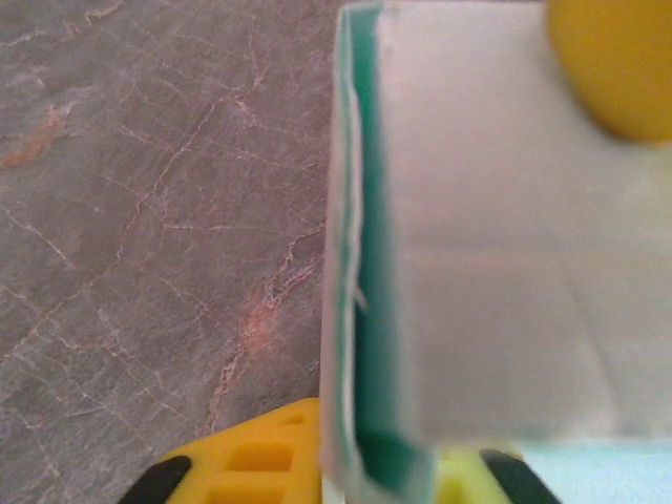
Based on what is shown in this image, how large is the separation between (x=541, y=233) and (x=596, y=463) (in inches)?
2.73

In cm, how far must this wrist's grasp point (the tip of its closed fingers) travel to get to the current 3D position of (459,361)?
4.1

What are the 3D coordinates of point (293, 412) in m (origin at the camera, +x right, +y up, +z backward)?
(-0.007, -0.031, -0.080)

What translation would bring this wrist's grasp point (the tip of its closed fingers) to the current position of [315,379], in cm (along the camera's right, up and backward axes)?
(-0.6, -0.3, -2.8)

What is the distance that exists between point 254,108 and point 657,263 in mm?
146

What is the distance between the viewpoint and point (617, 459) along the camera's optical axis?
0.390ft

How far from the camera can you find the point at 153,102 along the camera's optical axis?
150mm

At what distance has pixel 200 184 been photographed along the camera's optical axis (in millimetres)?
141

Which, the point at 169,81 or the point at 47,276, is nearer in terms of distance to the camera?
the point at 47,276

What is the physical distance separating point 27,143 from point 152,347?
3.34 inches

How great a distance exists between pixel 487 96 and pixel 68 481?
182mm

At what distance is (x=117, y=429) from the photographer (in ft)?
0.367

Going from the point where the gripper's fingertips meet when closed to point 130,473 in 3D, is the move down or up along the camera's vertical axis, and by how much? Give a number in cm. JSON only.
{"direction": "down", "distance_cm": 2.4}

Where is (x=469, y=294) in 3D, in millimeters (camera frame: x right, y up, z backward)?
(41, -12, -122)

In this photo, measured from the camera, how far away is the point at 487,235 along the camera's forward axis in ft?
0.430

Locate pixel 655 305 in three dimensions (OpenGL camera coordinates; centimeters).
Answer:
(10.0, -1.6, -12.5)

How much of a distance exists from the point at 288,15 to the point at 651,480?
20.5 centimetres

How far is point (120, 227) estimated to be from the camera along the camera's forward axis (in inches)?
5.20

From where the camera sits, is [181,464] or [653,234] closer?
[181,464]

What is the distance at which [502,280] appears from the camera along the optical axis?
12.5 centimetres

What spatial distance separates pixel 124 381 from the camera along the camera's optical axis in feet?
0.382

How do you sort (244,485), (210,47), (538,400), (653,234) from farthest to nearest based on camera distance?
(210,47) → (653,234) → (538,400) → (244,485)

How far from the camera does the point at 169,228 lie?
13.4cm

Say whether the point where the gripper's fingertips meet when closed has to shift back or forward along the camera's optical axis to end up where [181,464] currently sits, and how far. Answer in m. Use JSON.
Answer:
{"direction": "back", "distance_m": 0.031}

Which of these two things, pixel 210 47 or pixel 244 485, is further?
pixel 210 47

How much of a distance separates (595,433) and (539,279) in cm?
4.5

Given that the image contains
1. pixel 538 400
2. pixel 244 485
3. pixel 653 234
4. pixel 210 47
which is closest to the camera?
pixel 244 485
